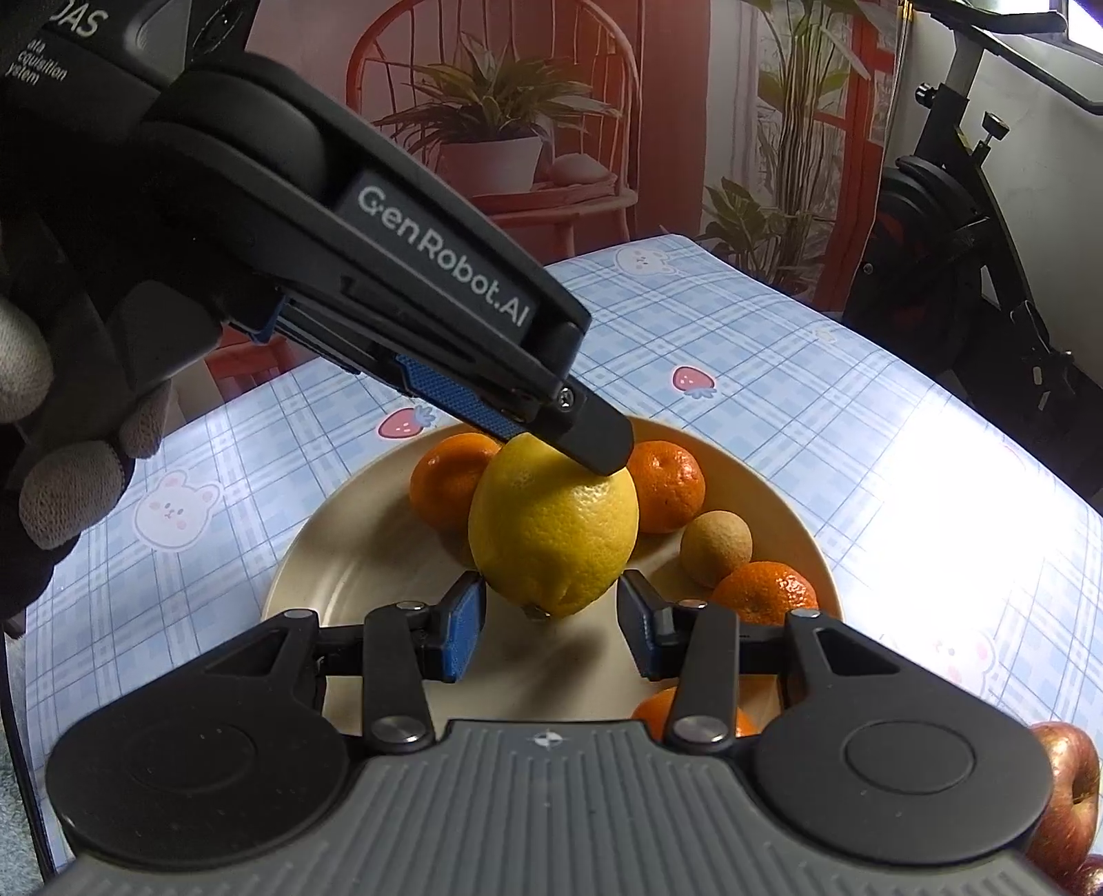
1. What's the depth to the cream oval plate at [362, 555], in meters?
Roughly 0.187 meters.
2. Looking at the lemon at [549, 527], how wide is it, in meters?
About 0.046 meters across.
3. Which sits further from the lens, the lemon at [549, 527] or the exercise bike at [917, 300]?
Probably the exercise bike.
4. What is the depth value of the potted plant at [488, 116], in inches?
About 22.9 inches.
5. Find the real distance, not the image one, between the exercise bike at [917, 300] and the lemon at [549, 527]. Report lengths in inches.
It's about 41.4 inches.
